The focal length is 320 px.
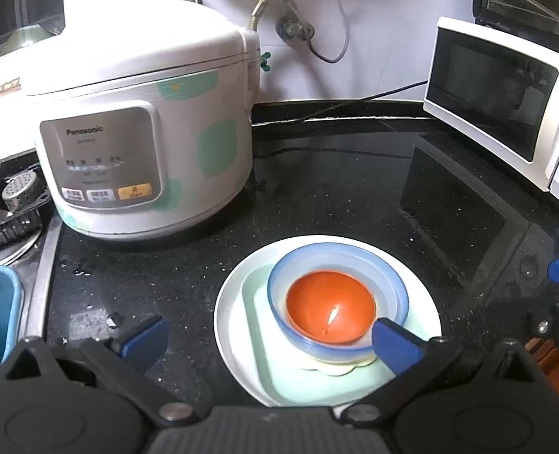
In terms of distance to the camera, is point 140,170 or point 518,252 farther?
point 518,252

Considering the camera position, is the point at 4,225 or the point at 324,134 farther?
the point at 324,134

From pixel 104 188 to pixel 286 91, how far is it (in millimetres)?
455

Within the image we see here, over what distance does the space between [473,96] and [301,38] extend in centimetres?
37.4

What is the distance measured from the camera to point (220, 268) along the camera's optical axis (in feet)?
1.009

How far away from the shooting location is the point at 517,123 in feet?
1.490

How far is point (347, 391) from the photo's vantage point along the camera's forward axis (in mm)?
206

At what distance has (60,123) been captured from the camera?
20.8cm

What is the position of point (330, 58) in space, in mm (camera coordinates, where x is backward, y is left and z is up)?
(-583, -105, 342)

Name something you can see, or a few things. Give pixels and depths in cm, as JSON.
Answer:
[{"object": "round white plate", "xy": [231, 323], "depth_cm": 24.2}, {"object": "pale blue bowl", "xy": [390, 284], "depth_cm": 23.1}, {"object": "white rice cooker", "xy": [145, 147], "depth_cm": 24.0}, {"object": "mint square plate", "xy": [296, 379], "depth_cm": 21.2}, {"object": "orange bowl", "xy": [330, 310], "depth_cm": 23.2}, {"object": "microwave", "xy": [523, 108], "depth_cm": 43.0}]

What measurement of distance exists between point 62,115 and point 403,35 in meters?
0.695

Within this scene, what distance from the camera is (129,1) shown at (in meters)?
0.380

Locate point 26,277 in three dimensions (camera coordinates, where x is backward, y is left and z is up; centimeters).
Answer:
(-29.2, 30.0, -5.7)

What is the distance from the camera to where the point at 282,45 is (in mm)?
538

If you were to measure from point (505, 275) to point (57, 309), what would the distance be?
1.622 feet

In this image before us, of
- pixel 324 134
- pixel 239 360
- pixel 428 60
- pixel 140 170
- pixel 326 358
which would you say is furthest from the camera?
pixel 428 60

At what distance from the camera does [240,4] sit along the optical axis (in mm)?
458

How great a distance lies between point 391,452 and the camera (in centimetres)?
4.7
